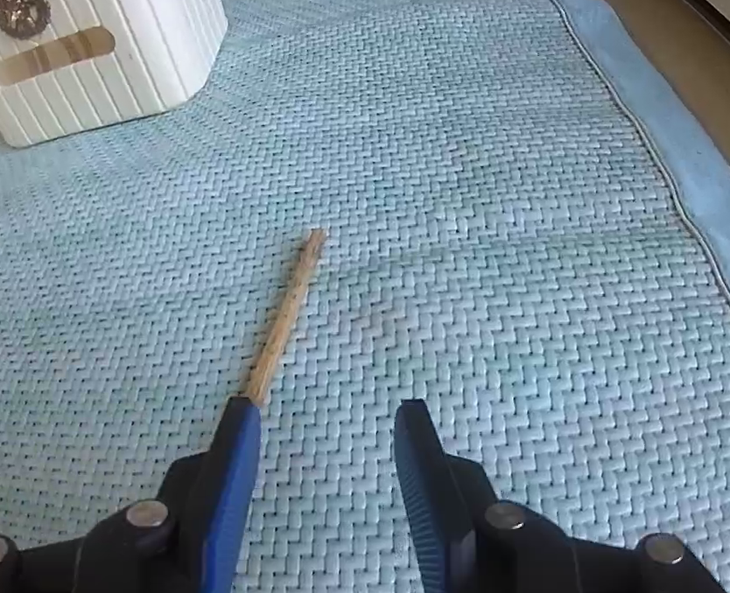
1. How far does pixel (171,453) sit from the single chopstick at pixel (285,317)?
Around 6.2 centimeters.
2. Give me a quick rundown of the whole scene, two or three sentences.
A thin tan wooden stick lies on a light blue woven mat, with its near end by the tip of the left gripper finger. The two dark gripper fingers are open at the bottom of the frame. A white ribbed container with a slot in its side is partly visible at the top left.
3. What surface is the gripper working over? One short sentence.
It's a light blue mat with a woven pattern.
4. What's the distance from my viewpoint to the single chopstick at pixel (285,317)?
Around 18.8 centimeters.
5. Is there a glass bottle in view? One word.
No
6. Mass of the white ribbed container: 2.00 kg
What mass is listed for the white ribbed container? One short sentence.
The listed mass is 2.00 kg.
